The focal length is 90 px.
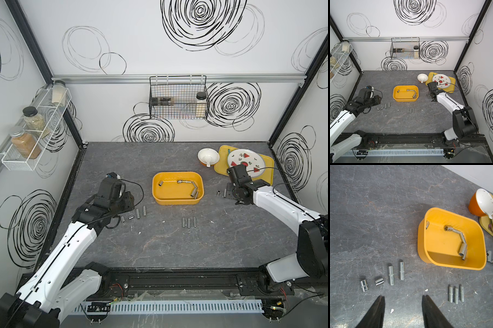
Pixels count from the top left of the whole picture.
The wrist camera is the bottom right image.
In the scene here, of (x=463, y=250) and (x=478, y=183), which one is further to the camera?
(x=478, y=183)

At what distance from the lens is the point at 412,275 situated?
0.929ft

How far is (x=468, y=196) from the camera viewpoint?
0.487 metres

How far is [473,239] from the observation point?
0.380 metres

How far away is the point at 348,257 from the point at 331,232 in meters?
0.073

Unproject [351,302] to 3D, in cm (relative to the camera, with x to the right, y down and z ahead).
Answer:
(-14.5, 12.7, 20.6)

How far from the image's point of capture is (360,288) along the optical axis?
0.219 meters

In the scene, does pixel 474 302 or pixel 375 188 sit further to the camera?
pixel 474 302

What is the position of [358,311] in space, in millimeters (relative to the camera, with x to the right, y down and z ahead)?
(-129, 149, 208)

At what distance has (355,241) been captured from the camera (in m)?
0.235

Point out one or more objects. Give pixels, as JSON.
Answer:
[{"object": "storage box", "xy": [421, 241]}]

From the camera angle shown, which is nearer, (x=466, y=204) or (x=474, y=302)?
(x=474, y=302)

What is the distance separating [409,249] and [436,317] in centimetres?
23.6

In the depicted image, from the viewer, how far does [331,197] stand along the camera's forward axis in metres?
0.230

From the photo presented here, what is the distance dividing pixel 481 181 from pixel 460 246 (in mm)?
420

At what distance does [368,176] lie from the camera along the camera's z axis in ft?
0.935

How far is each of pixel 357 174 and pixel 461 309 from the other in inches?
21.36

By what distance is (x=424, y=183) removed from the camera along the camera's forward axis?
0.380m
